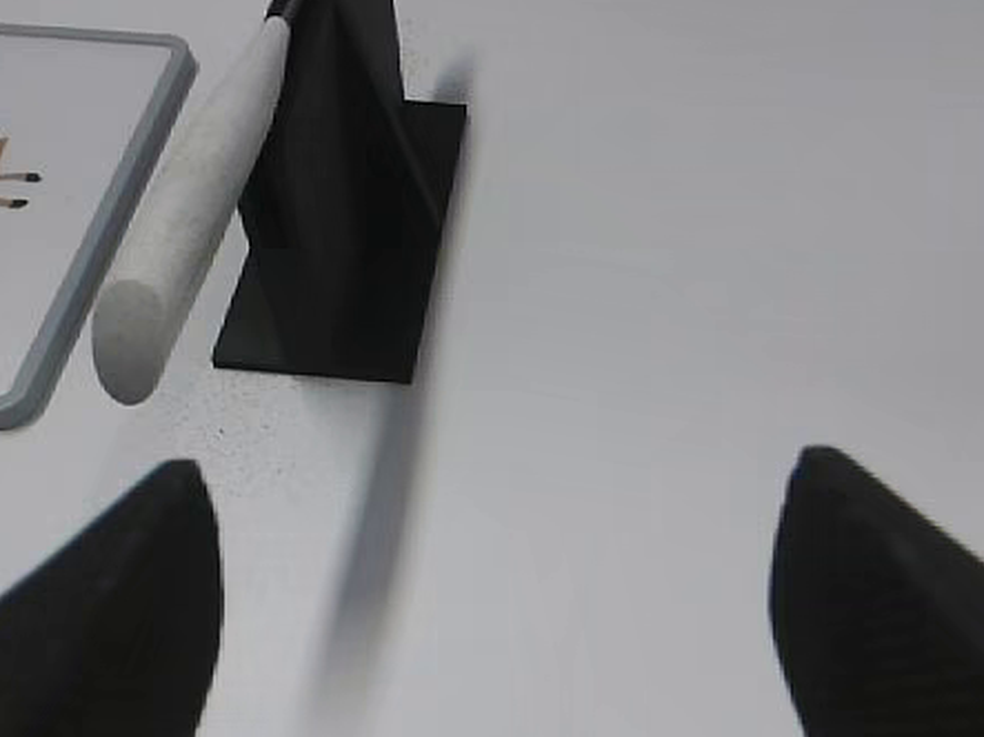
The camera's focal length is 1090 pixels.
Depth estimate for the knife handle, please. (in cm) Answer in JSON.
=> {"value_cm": 27.6}
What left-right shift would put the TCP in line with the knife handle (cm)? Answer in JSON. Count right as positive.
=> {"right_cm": -7.4}
